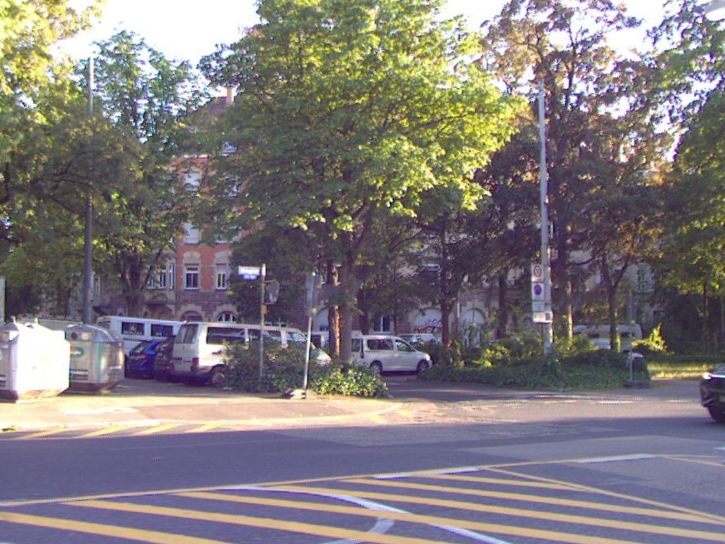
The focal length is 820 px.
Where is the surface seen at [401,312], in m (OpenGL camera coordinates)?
(2.75, -2.97, -63.30)

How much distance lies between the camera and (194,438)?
1136 centimetres

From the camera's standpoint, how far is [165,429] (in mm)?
12844

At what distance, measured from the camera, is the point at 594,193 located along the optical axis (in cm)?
2880

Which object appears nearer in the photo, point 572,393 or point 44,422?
point 44,422

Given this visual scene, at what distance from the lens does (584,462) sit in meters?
9.59

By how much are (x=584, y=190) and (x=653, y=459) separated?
19.5 m

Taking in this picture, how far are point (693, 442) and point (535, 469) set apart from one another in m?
3.96

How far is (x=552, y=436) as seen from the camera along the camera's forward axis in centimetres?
1262

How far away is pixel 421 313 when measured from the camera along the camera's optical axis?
6346cm

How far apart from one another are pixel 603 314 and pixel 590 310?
1777 millimetres

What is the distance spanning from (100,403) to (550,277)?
24.5 metres

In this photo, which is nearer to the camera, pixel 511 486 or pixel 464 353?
pixel 511 486

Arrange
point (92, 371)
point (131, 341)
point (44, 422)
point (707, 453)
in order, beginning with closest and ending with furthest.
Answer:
point (707, 453) → point (44, 422) → point (92, 371) → point (131, 341)

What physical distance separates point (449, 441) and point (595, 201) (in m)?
19.4

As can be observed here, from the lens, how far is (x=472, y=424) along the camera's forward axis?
48.3 ft

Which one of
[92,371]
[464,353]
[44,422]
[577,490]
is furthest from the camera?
[464,353]

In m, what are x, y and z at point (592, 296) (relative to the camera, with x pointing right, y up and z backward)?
(13.11, -1.48, -50.47)

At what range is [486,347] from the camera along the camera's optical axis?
33.7 metres

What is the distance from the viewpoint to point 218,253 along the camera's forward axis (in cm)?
6357

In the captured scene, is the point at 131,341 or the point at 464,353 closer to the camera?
the point at 131,341

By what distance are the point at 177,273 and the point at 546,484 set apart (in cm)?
5777

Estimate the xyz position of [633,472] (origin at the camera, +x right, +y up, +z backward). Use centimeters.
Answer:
(283, -206, -916)
